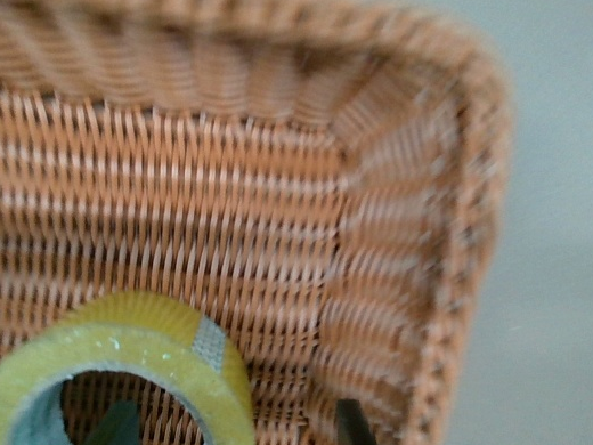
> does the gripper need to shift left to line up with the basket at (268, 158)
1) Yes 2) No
2) No
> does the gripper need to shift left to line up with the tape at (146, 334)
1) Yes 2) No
1) Yes
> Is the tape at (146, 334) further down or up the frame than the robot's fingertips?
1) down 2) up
2) up
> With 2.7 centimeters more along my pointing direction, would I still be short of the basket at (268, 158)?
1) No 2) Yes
2) Yes
